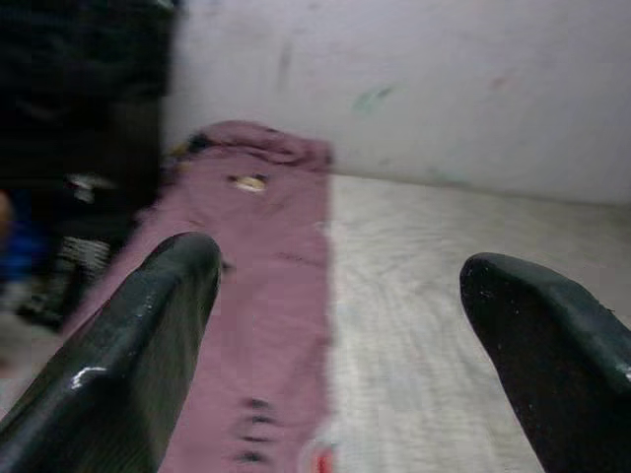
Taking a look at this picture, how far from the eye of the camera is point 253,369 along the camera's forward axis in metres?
0.58

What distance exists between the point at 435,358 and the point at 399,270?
0.27m

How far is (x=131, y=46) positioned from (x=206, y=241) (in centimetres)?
102.2

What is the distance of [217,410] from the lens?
0.50m

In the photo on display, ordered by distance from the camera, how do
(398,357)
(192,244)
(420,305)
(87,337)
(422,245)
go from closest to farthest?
(87,337) < (192,244) < (398,357) < (420,305) < (422,245)

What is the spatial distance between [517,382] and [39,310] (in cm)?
138.0

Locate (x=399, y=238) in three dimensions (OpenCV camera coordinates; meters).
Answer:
(0.220, 0.008, 1.059)

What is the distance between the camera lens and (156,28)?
96.0 cm

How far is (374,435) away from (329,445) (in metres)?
0.07

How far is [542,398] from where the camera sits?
0.07m

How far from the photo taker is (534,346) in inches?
2.85

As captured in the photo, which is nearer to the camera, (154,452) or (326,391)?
(154,452)

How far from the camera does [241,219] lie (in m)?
0.98

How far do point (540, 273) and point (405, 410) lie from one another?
1.831 ft

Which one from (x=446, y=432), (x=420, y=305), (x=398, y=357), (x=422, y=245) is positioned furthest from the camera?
(x=422, y=245)

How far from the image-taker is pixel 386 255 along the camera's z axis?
965mm

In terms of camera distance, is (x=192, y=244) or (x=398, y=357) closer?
(x=192, y=244)

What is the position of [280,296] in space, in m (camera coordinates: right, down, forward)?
(-0.066, 0.111, 0.740)

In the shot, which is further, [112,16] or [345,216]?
[345,216]

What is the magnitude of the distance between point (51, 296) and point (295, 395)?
0.89 meters

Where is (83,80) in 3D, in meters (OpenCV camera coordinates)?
(-0.537, -0.360, 0.922)

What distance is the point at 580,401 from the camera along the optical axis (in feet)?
0.20

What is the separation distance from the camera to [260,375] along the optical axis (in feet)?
1.86
